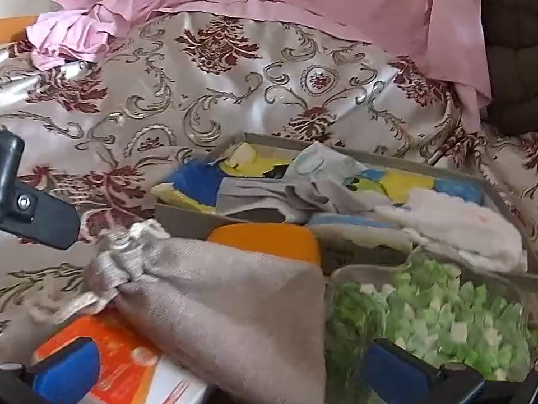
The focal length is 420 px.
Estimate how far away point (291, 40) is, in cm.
70.0
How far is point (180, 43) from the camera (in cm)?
69.7
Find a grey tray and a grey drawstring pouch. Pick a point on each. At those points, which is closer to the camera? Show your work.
Grey tray: at (172, 211), depth ≈ 36.6 cm
Grey drawstring pouch: at (228, 306), depth ≈ 22.6 cm
Depths: 22.6 < 36.6
Answer: grey drawstring pouch
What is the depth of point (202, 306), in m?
0.209
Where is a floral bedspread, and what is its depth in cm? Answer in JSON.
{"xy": [172, 93], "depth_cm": 60.4}
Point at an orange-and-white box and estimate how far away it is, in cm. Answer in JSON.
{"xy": [121, 373], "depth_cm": 18.7}
